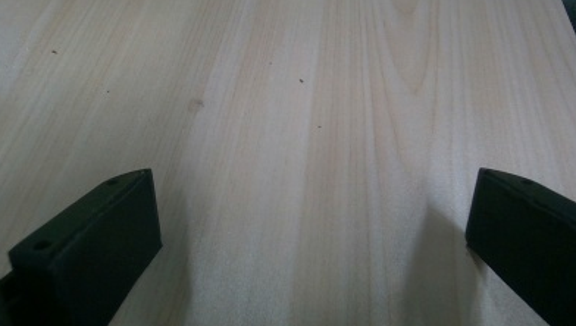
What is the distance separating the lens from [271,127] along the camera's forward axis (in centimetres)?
11.5

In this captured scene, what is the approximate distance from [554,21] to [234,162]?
0.153 meters

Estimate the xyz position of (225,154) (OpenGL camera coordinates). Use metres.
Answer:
(-0.022, 0.003, -0.109)

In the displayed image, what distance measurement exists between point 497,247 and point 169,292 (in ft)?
0.283

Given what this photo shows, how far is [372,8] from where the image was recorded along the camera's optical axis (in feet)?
0.472

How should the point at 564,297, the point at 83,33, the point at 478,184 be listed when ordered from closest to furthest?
the point at 564,297 → the point at 478,184 → the point at 83,33

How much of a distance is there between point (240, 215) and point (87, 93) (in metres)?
0.078

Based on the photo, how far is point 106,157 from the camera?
10.8 cm

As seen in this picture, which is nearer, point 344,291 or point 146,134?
point 344,291

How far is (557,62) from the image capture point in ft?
0.432

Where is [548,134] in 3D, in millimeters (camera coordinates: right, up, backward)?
(94, 10, -116)

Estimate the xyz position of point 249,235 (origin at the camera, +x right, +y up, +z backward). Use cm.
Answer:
(-1.2, -2.2, -9.8)

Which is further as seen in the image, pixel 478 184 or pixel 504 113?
pixel 504 113

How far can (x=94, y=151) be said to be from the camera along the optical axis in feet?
0.357

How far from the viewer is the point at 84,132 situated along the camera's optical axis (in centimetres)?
11.2

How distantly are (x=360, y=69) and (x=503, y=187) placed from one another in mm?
72

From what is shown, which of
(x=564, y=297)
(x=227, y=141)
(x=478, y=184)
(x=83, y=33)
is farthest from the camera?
(x=83, y=33)

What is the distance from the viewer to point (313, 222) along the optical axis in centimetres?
10.0

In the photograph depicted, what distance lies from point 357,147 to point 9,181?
0.118 meters

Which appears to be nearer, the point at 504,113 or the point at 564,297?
the point at 564,297

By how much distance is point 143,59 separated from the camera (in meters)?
0.127

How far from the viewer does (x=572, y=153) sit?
0.113 m
